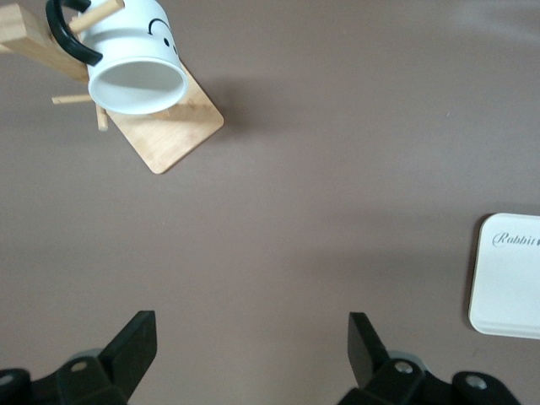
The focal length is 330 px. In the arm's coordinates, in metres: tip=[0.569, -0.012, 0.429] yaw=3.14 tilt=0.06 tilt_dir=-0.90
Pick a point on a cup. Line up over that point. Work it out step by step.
Cup: at (128, 50)
Where the gripper would land: (276, 230)
Error right in the image ~ -0.120 m
Error up in the image ~ 0.199 m
Image right, in the arm's axes = (cos(yaw), sin(yaw)) = (cos(3.14), sin(3.14)) = (-1.000, 0.002)
Image up, in the arm's axes = (-sin(yaw), cos(yaw)) = (-0.002, -1.000)
Move = error right * image right + error up * image up = -0.120 * (-1.000, 0.002) + 0.199 * (-0.002, -1.000) = (0.120, -0.199) m
Target = tip + move = (0.569, -0.012) + (0.120, -0.199) = (0.689, -0.211) m
Distance to move = sqrt(0.120**2 + (-0.199)**2) = 0.232 m
Lined up already (within 0.02 m)? 0.232 >= 0.02, so no
